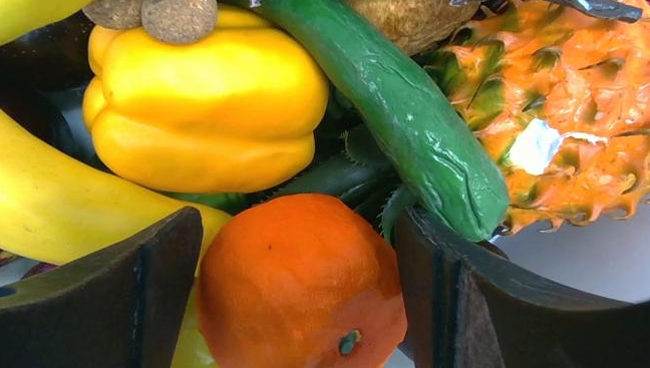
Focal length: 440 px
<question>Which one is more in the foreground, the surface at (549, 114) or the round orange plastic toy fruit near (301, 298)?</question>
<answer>The round orange plastic toy fruit near (301, 298).</answer>
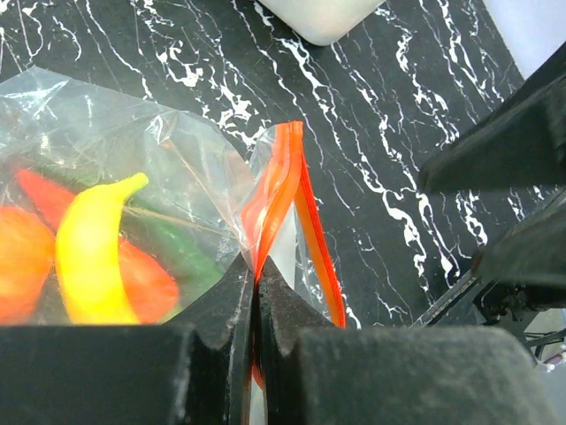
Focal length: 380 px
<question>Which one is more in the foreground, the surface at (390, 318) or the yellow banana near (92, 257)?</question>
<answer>The yellow banana near (92, 257).</answer>
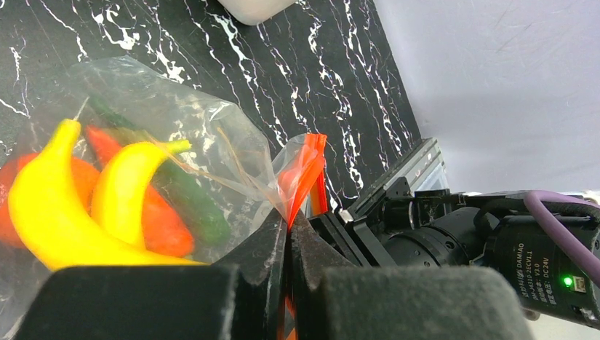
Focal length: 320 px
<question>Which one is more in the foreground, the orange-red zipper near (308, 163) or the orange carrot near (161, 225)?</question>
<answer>The orange-red zipper.</answer>
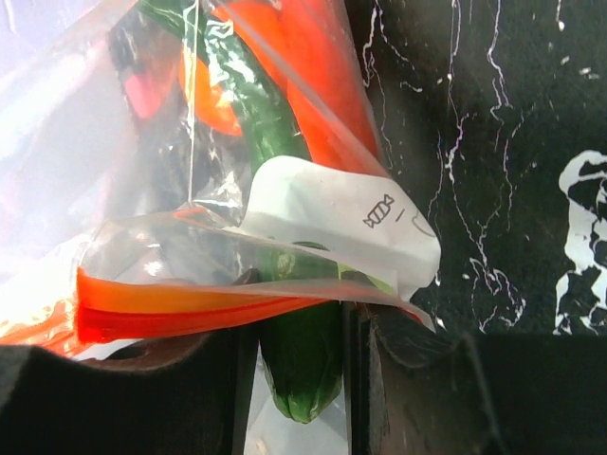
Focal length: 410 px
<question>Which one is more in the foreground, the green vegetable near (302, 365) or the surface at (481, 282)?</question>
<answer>The green vegetable near (302, 365).</answer>
